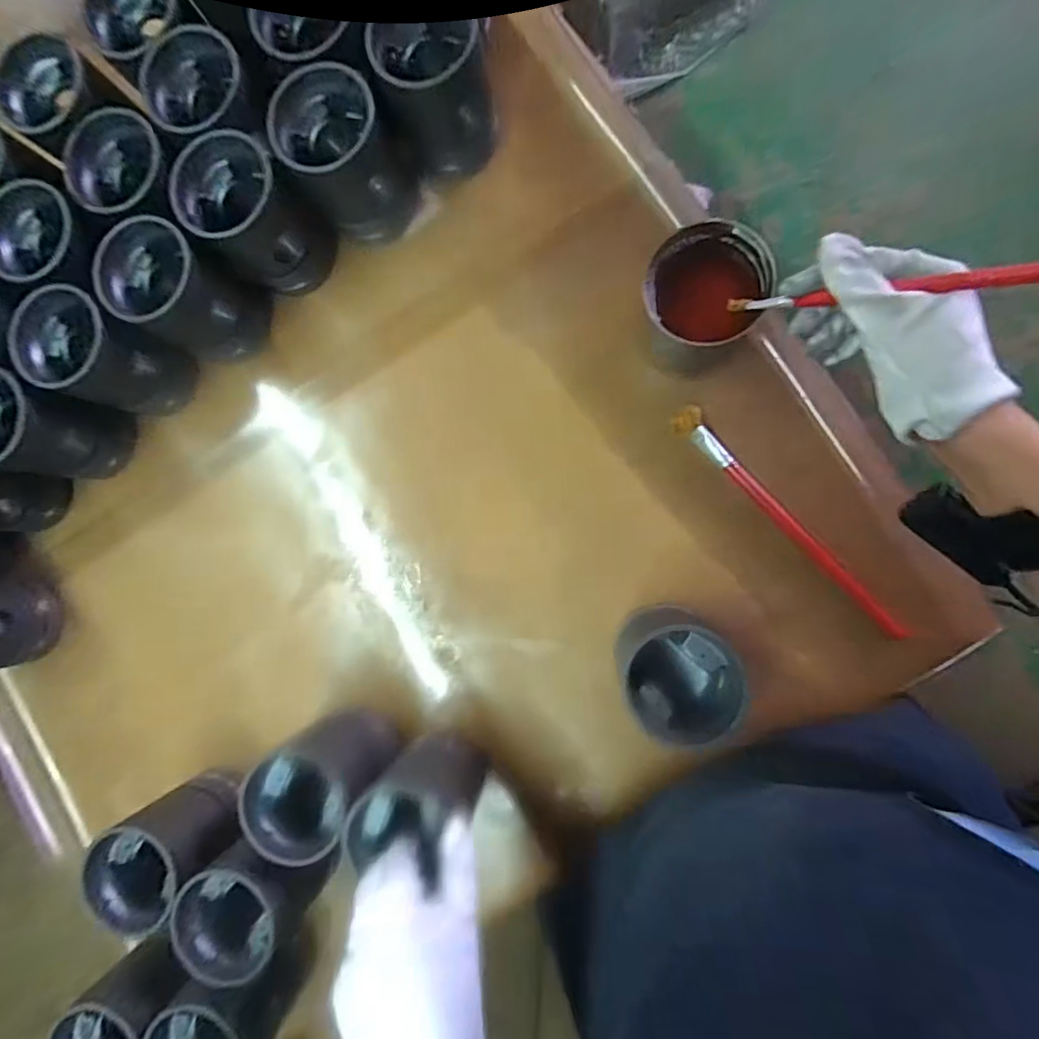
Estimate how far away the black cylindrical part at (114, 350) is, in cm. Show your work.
Edge pixels: (8, 326), (198, 378)
True span across the line of sight: about 19.2 cm
Span in pixels = sqrt((198 - 8)^2 + (378 - 326)^2) = 197 px
Focal length: about 510 px
Distance from the camera = focal length * true span / span in pixels = 510 * 19.2 / 197 = 49.7 cm
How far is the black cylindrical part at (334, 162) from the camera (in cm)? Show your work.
Edge pixels: (299, 68), (388, 241)
True span across the line of sight: about 17.7 cm
Span in pixels = sqrt((388 - 299)^2 + (241 - 68)^2) = 195 px
Distance from the camera = focal length * true span / span in pixels = 510 * 17.7 / 195 = 46.3 cm
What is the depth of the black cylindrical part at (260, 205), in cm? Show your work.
Edge pixels: (187, 144), (310, 292)
True span across the line of sight: about 18.0 cm
Span in pixels = sqrt((310 - 187)^2 + (292 - 144)^2) = 192 px
Distance from the camera = focal length * true span / span in pixels = 510 * 18.0 / 192 = 47.8 cm
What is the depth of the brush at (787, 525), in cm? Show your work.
Edge pixels: (680, 411), (908, 637)
True span across the line of sight: about 28.2 cm
Span in pixels = sqrt((908 - 680)^2 + (637 - 411)^2) = 321 px
Distance from the camera = focal length * true span / span in pixels = 510 * 28.2 / 321 = 44.8 cm
